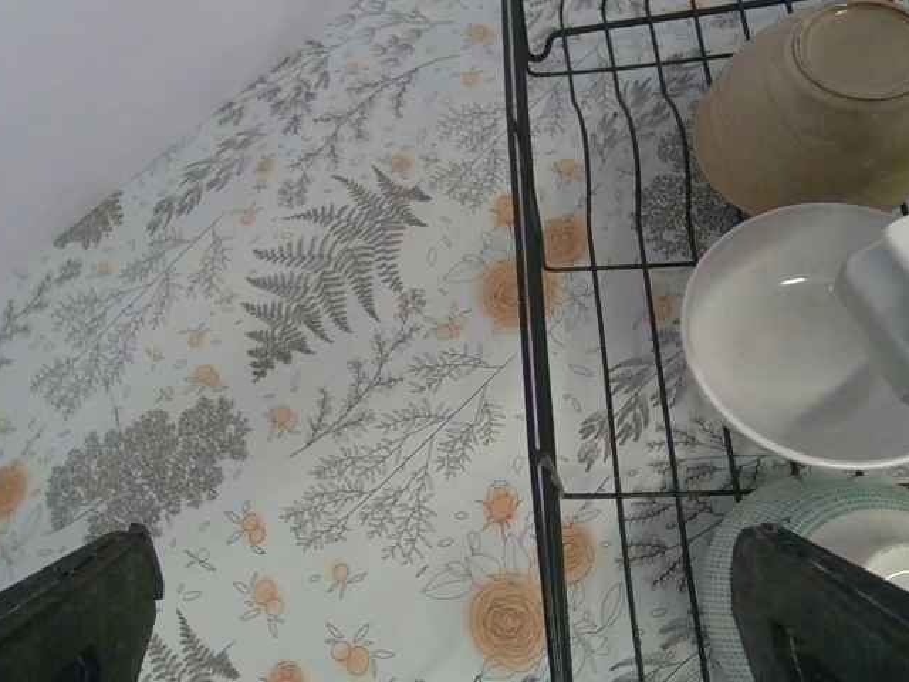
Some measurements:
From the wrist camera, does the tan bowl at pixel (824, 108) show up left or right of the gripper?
right
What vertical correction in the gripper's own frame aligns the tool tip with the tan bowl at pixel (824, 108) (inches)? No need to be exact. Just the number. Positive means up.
2
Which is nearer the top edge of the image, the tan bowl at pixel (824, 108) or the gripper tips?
the tan bowl at pixel (824, 108)
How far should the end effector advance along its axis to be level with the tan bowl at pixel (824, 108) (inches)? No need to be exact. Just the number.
9
